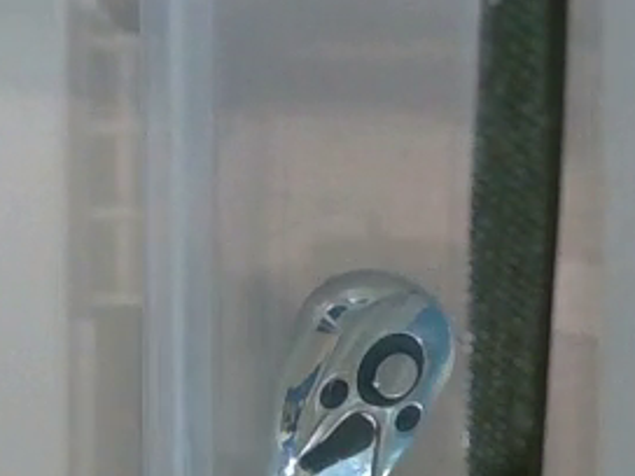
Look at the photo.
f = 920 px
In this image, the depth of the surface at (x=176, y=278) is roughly 238 mm.
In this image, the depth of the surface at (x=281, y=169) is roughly 240 mm.
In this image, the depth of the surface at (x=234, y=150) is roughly 241 mm.
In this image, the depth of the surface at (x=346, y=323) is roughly 147 mm.
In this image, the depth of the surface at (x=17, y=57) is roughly 245 mm.
